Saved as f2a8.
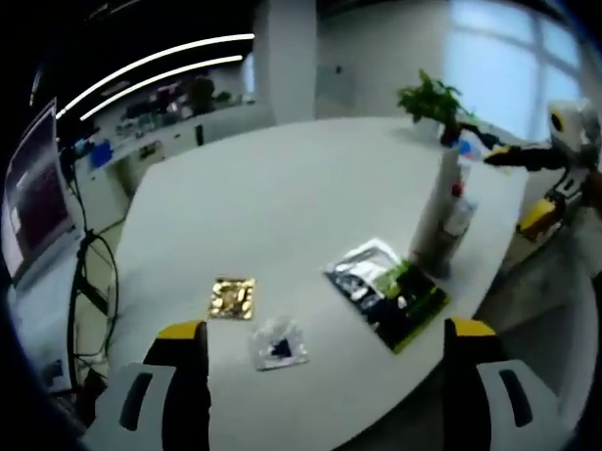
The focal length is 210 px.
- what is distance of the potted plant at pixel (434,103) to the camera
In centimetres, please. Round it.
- 72 cm
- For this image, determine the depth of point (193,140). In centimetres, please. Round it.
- 181 cm
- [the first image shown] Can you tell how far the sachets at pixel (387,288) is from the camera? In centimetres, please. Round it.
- 25 cm
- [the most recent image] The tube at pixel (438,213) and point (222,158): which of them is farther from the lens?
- point (222,158)
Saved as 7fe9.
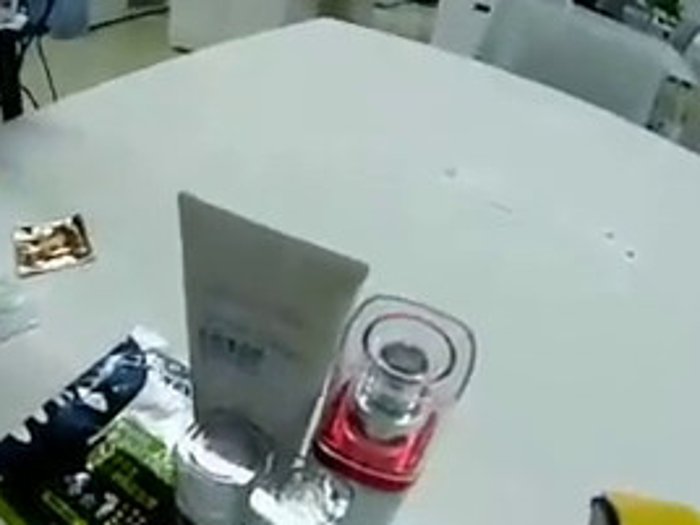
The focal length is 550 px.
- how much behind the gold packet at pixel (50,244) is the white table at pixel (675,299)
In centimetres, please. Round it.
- 10 cm
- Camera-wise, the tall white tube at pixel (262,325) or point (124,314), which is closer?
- the tall white tube at pixel (262,325)
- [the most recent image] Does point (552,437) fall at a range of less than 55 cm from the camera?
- yep
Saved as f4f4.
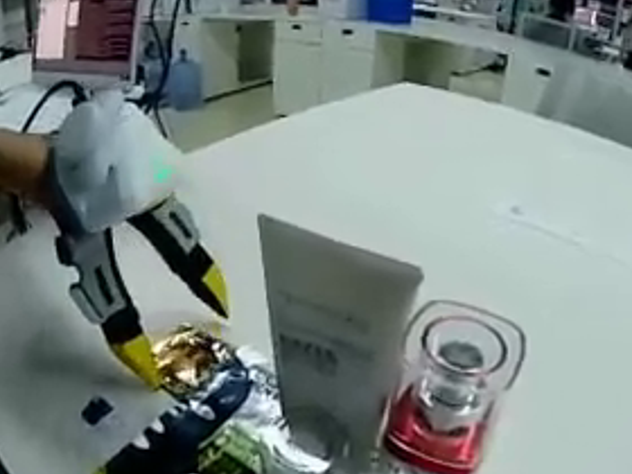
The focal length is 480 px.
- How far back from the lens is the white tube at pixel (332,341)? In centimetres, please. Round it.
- 16 cm
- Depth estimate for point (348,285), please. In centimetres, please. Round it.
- 15 cm
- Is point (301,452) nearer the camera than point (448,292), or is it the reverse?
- point (301,452)
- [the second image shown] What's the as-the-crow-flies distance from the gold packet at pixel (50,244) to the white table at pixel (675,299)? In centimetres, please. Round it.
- 60 cm
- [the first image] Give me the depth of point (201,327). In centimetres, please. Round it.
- 9 cm
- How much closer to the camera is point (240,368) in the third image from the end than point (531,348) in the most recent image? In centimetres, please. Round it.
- 18 cm
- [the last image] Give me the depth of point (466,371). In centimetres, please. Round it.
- 13 cm
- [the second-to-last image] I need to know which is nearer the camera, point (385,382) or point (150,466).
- point (385,382)
